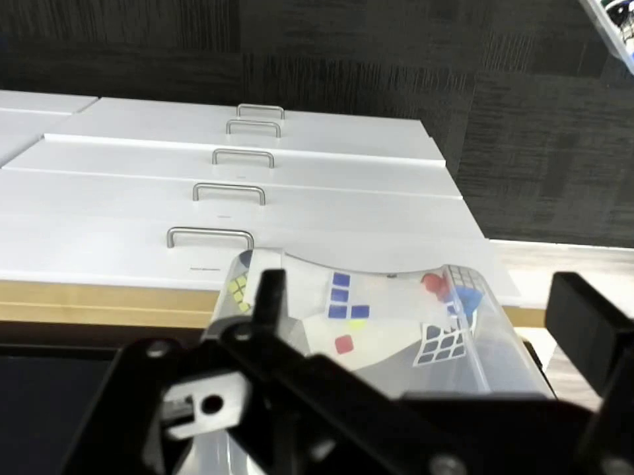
**Question:** Compare the spot at pixel 469,454 with the spot at pixel 244,41: which one is closer to the camera?
**Answer:** spot at pixel 469,454

**Question:** Distance of the spot at pixel 611,402 from the lens? I need it in metres. Leave out the unit.
**Answer:** 0.085

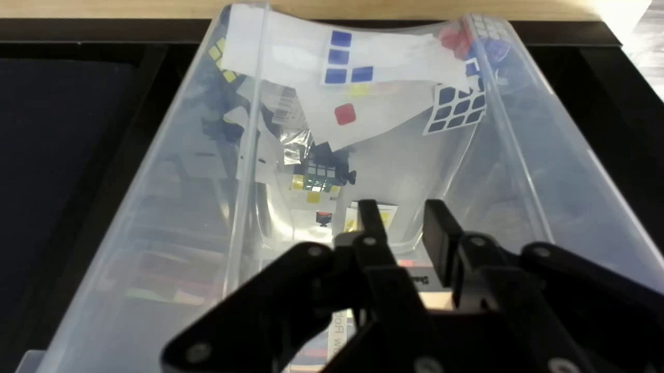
**Question:** Compare the spot at pixel 637,63 with the spot at pixel 148,137: which one is closer to the camera?
**Answer:** spot at pixel 148,137

**Question:** Distance of the spot at pixel 598,36 from the lens? I need it in metres. Leave out the unit.
**Answer:** 0.322

